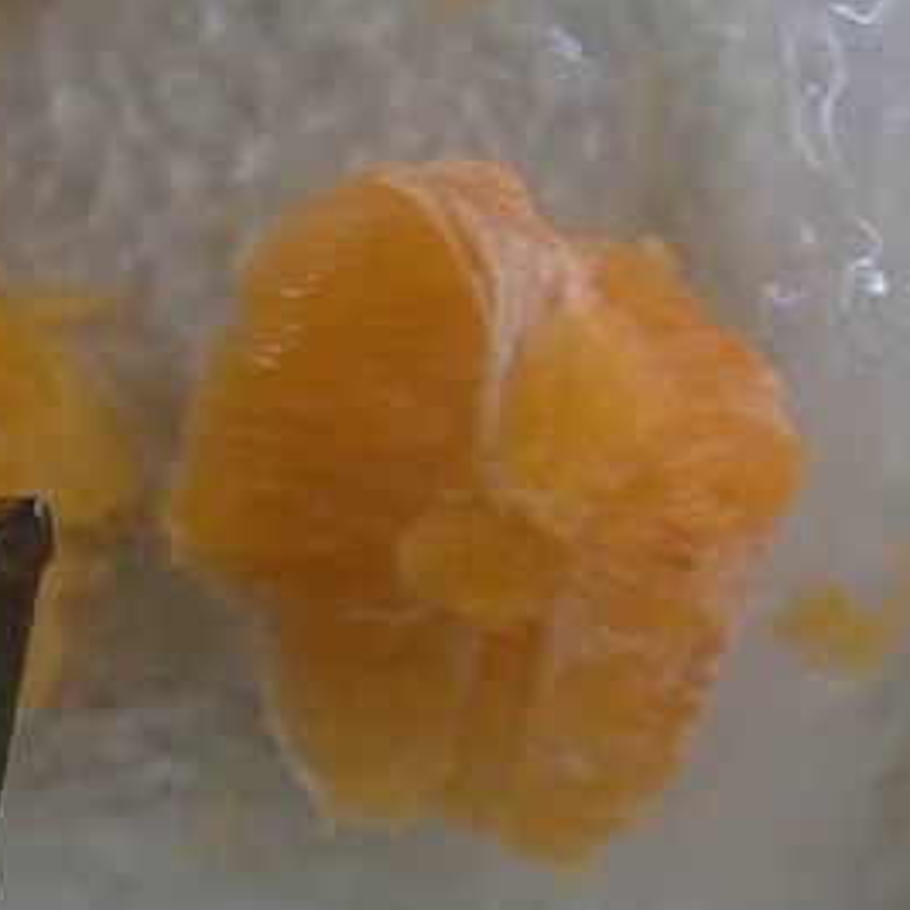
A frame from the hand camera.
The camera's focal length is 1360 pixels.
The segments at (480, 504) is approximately 4.4 cm in width.
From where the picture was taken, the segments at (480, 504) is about 9.7 cm away.
